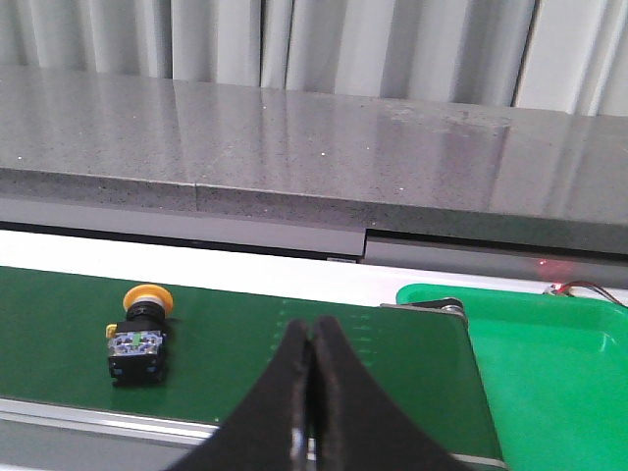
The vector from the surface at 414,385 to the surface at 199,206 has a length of 14.6 inches.
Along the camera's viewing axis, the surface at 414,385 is 14.1 inches out.
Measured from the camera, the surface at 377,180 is 26.1 inches away.
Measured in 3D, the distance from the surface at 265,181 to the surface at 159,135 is 9.7 inches.
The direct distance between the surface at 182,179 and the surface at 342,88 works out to 25.6 inches.
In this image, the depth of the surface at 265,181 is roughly 25.0 inches.
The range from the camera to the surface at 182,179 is 24.6 inches.
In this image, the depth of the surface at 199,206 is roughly 24.4 inches.
